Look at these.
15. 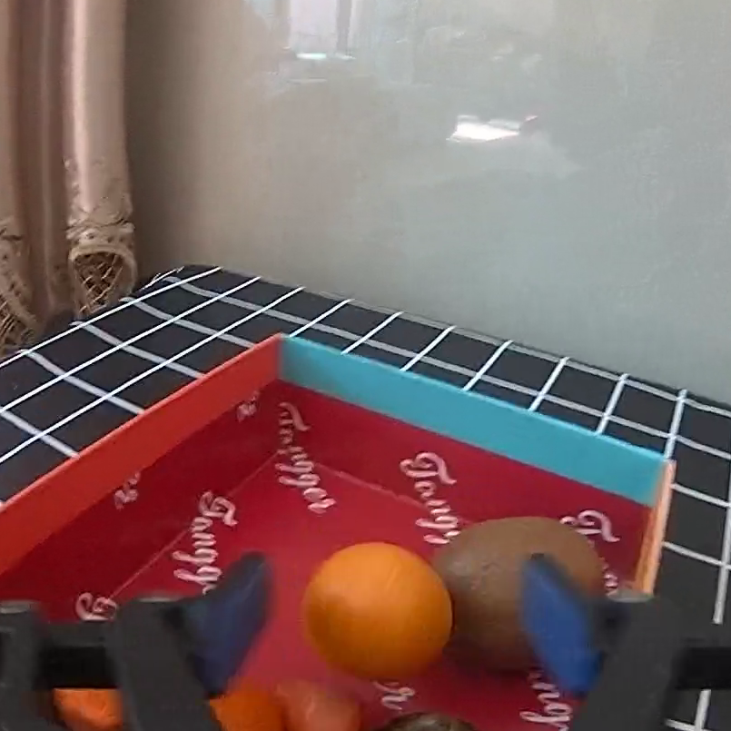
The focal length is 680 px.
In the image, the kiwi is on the right.
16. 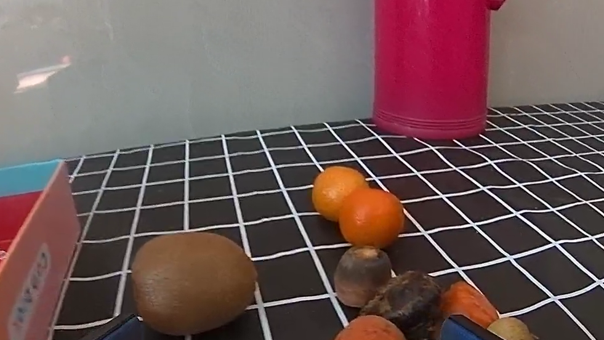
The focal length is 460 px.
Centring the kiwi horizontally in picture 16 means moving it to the right.
